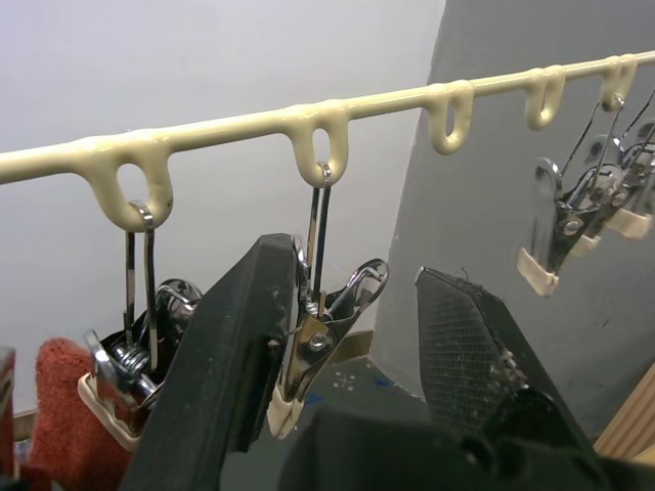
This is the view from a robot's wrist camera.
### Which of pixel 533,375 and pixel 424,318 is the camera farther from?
pixel 424,318

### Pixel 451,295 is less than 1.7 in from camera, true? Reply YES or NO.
NO

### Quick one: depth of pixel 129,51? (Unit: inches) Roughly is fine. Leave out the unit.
25

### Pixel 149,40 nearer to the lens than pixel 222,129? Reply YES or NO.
NO

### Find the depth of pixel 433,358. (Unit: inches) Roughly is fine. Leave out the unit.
4

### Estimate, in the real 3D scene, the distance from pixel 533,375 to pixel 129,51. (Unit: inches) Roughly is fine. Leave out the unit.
30

